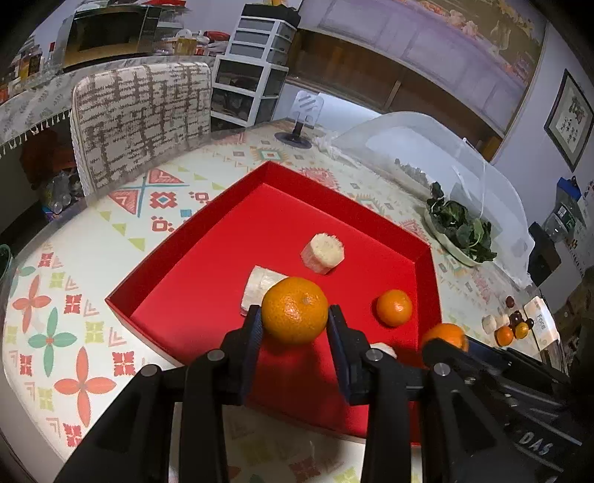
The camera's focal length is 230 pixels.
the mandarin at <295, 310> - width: 3.2 centimetres
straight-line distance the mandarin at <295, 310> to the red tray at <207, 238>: 12.5 centimetres
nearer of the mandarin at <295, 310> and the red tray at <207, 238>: the mandarin
